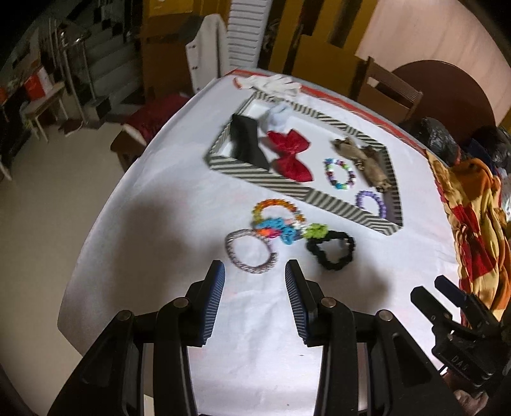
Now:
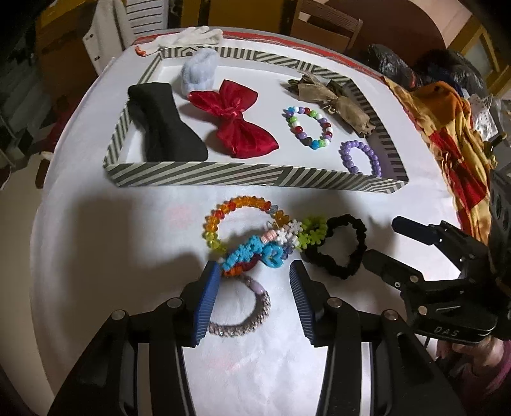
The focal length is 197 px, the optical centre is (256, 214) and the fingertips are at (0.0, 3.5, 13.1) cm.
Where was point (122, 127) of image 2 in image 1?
[224, 136]
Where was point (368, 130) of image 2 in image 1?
[384, 187]
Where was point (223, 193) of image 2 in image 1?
[271, 194]
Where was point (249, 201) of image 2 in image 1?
[285, 203]
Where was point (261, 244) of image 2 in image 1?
[283, 223]
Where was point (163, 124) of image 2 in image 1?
[248, 144]
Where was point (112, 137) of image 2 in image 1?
[219, 138]
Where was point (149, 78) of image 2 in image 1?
[244, 110]
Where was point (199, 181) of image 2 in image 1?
[259, 182]
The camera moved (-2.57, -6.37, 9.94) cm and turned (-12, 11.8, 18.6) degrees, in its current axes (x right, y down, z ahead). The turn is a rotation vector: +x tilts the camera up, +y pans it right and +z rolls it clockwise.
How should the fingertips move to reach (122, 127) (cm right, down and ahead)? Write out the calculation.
Match in image 1: (224, 136)
Lens distortion: too large to triangulate
Depth by eye ≈ 13.7 cm
Right of the camera ≈ -12.3 cm
Down from the camera ≈ -8.0 cm
Offset = (right, down, depth) - fingertips = (-12.3, -8.0, 13.7) - (0.0, 3.5, 13.1) = (-12.3, -11.5, 0.6) cm
Would closing now pinch that exact spot? no
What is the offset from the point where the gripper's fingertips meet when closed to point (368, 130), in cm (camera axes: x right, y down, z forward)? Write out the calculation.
Match in image 1: (384, 187)
Lens distortion: noticeable, but triangulation still works here
Corrected for the turn = (384, 187) rotated by (12, -11.8, -18.6) degrees = (319, 116)
Shift in x = 319 - 368 = -49 px
Pixels from centre = 319 - 256 = 63 px
Depth = (focal length × move right - pixels from centre × move ahead) / shift = (197 × (-2.57) - 63 × 9.94) / (-49) = (-506.29 - 626.22) / (-49) = -1132.51 / (-49) = 23.1 cm
Right of the camera ≈ 16.2 cm
Down from the camera ≈ -12.1 cm
Offset = (right, down, depth) - fingertips = (16.2, -12.1, 23.1) - (0.0, 3.5, 13.1) = (16.2, -15.6, 10.0) cm
Would closing now pinch that exact spot? no
